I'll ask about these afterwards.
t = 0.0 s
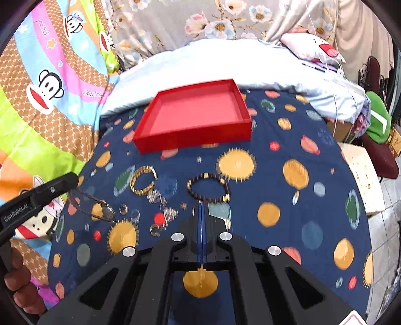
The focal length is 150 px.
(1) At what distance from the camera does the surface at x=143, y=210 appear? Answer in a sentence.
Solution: It's about 25.1 cm away.
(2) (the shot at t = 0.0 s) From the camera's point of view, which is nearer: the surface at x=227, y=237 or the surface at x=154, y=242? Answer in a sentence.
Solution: Pretty sure it's the surface at x=227, y=237.
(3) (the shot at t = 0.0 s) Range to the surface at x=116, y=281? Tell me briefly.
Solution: Roughly 4.3 cm from the viewpoint.
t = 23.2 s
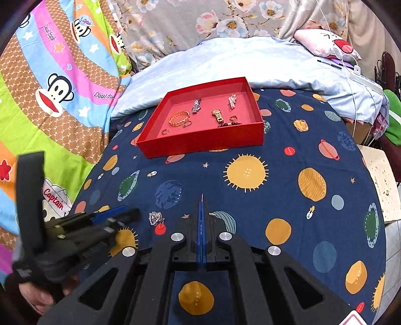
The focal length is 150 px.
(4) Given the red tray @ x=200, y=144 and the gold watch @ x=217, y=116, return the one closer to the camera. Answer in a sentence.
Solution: The red tray is closer.
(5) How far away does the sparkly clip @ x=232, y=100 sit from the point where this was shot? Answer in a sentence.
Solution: I'd say 36.3 cm.
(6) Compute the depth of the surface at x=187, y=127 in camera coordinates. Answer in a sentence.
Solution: Its depth is about 36.1 cm.
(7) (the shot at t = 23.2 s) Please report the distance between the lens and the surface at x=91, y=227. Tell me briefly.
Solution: 10.9 cm from the camera.
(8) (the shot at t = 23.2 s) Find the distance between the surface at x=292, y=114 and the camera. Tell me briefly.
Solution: Looks like 29.6 cm.
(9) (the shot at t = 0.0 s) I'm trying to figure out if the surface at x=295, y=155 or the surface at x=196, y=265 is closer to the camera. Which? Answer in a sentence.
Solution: The surface at x=196, y=265 is closer.
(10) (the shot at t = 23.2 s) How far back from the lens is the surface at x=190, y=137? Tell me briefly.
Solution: 26.8 cm.
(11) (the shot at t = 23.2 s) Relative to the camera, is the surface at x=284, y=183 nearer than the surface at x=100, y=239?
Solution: No.
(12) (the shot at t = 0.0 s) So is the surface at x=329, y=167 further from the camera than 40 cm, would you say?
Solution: No.
